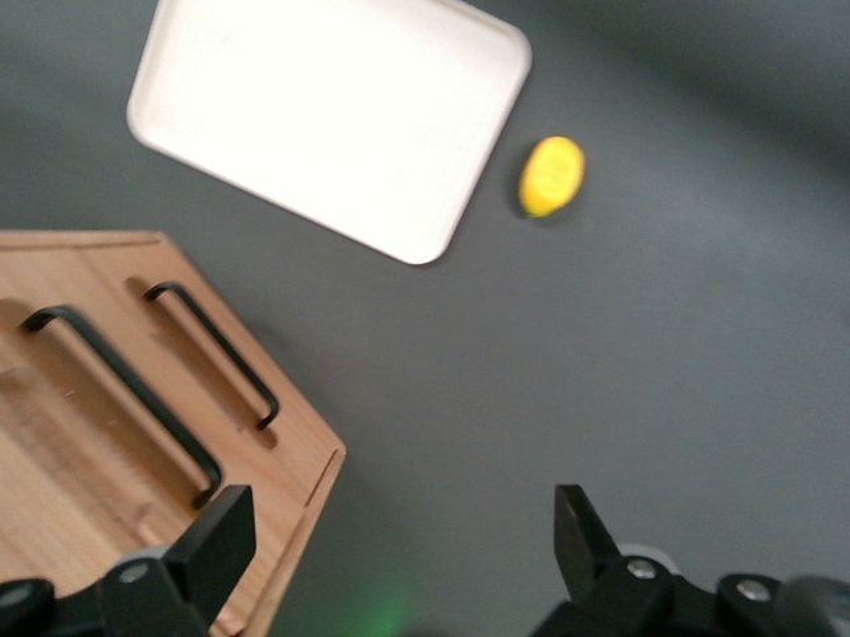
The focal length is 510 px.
The black handle at column 67, row 312: how far above or below the gripper axis, as the wrist camera sees it in inches? Return JSON. Count up as positive. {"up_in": 1.4}
What's the along-axis gap between the gripper tips and the black handle at column 67, row 312 in inches? Return JSON. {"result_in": 7.1}
Sideways move to line up with the black handle at column 67, row 312, please. (Unit: inches) Return JSON. Use signs: + is right. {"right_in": -9.0}
